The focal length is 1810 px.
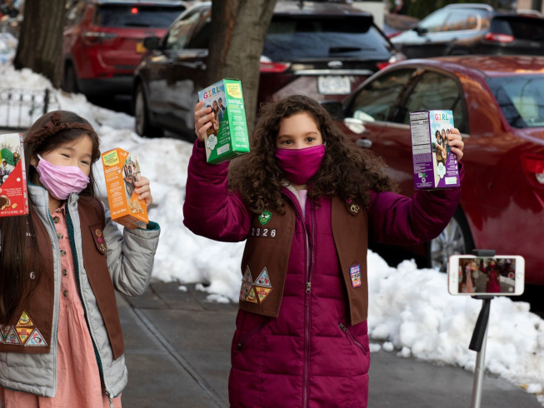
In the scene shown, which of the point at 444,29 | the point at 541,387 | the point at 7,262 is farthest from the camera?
the point at 444,29

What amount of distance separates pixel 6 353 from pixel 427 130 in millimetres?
1494

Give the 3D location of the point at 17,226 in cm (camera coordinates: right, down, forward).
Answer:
(-79, 7, 566)

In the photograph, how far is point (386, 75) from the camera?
14990 mm

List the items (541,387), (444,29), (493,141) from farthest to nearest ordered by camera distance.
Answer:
(444,29)
(493,141)
(541,387)

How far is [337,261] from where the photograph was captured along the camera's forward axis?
590 centimetres

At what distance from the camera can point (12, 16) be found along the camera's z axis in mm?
55401

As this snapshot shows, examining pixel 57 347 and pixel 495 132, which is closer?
pixel 57 347

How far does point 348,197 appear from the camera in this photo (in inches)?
238

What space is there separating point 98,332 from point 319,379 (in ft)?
2.36

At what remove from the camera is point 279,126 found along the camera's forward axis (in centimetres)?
610

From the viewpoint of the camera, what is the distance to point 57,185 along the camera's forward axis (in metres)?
5.69

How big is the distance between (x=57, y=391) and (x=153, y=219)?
8.89 meters

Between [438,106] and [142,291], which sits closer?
[142,291]

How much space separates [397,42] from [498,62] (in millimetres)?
24283

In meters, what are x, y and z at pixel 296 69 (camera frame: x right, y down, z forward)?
(0.24, -1.35, 18.18)

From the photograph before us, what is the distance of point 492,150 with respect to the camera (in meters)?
11.7

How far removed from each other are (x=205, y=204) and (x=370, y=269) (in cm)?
637

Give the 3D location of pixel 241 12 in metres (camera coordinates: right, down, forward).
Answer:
(-0.25, -1.55, 14.72)

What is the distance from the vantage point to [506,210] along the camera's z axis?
11.2 meters

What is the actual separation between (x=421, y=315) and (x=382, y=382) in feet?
3.71

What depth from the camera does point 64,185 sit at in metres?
5.69

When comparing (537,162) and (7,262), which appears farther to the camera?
(537,162)
